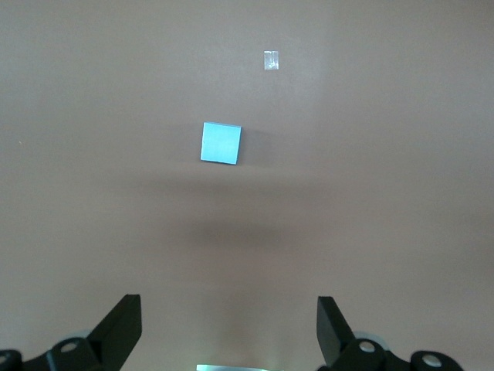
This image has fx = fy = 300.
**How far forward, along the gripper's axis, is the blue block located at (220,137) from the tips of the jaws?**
About 338 mm.

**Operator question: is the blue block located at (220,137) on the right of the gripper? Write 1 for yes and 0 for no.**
0

